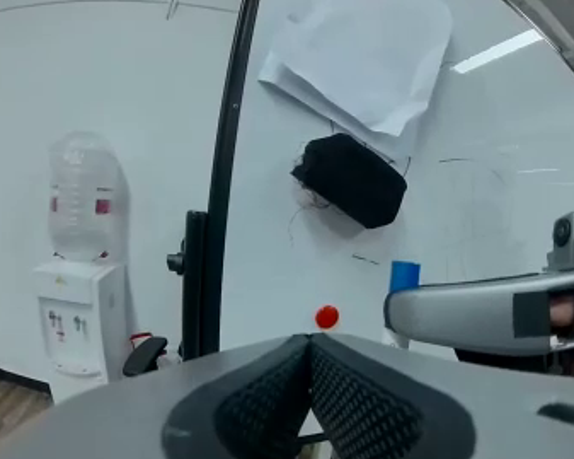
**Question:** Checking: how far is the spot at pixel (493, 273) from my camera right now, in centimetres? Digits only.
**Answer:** 38.4

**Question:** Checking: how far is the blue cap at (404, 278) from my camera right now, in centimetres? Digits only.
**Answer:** 13.1

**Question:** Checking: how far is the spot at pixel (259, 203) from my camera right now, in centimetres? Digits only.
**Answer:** 27.4

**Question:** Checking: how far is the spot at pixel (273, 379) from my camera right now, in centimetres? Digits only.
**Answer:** 8.3

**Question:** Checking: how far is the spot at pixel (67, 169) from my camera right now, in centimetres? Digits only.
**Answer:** 79.5

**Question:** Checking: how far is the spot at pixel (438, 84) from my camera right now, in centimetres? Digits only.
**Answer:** 31.7

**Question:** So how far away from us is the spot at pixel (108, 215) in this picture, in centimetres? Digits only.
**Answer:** 92.4

